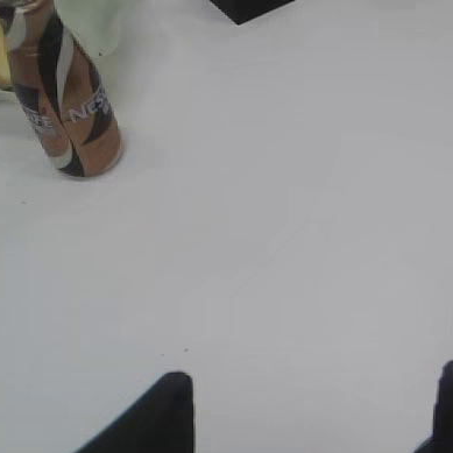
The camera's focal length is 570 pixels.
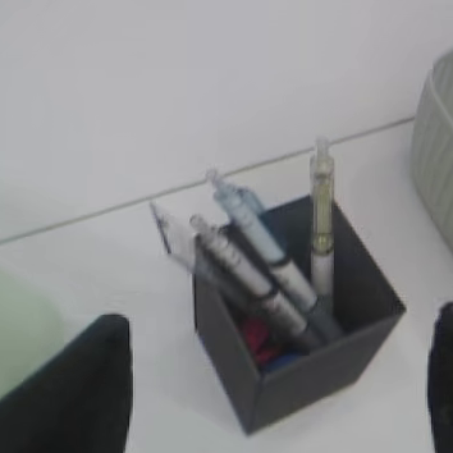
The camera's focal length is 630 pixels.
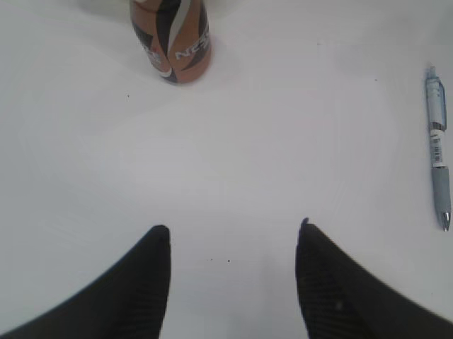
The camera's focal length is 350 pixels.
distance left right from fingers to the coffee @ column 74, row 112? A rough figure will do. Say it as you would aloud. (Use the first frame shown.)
left by sixteen centimetres

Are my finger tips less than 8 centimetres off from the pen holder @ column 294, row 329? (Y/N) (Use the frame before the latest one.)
N

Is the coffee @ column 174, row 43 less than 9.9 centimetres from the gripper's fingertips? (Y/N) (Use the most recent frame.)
N

